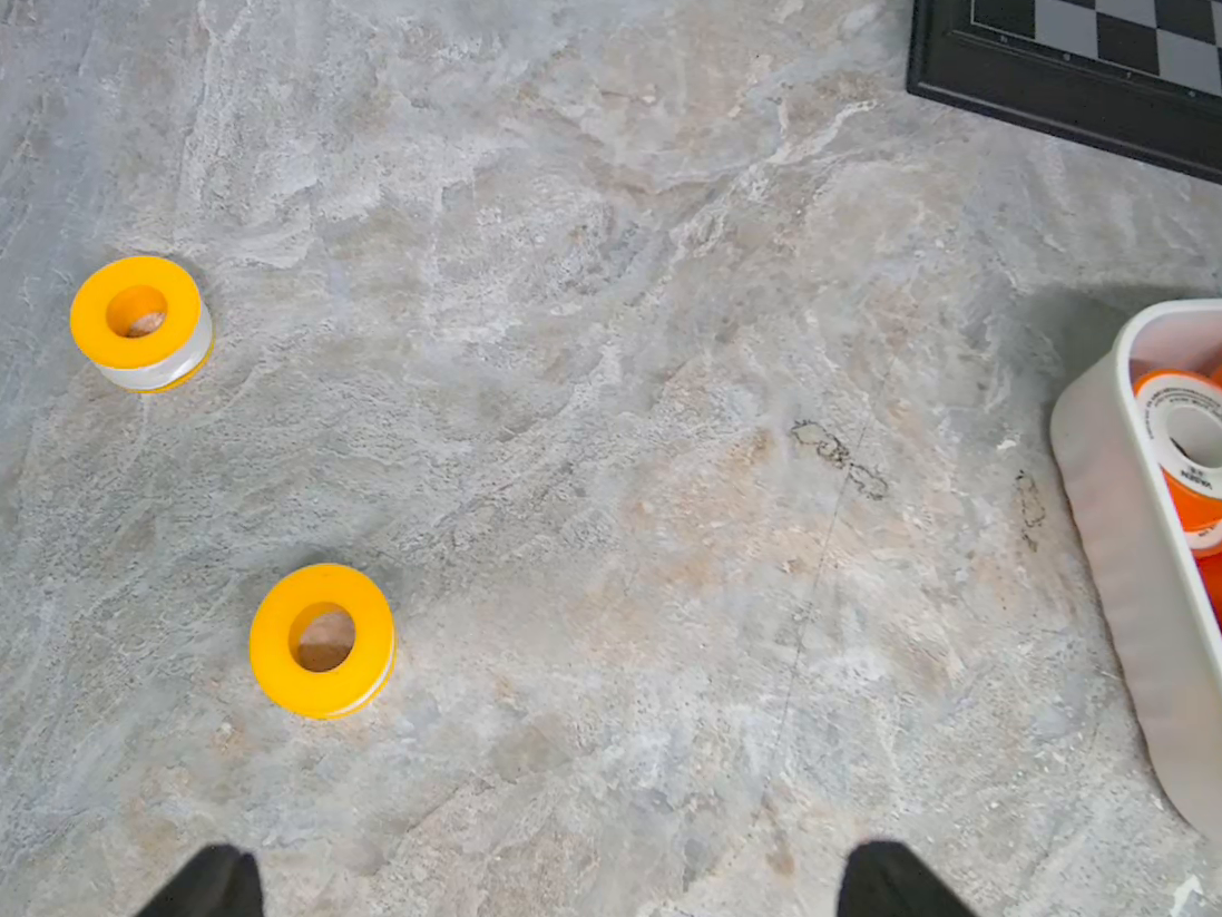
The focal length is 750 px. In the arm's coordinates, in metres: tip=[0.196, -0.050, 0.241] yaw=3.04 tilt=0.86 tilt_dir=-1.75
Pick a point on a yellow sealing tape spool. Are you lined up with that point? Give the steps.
Yellow sealing tape spool: pixel (324, 588)
Going straight down, the gripper lands at: (502, 798)
Gap right in the image: about -0.081 m
Gap up in the image: about 0.080 m
Image right, in the arm's axes = (cos(yaw), sin(yaw)) = (cos(3.04), sin(3.04)) = (-0.995, 0.101)
Image up, in the arm's axes = (-sin(yaw), cos(yaw)) = (-0.101, -0.995)
Move = gap right * image right + gap up * image up = -0.081 * (-0.995, 0.101) + 0.080 * (-0.101, -0.995) = (0.073, -0.088) m
New position = tip + move = (0.196, -0.050) + (0.073, -0.088) = (0.269, -0.138) m
Distance to move = sqrt(0.073^2 + (-0.088)^2) = 0.114 m
Lined up (within 0.02 m)? 0.114 >= 0.02, so no
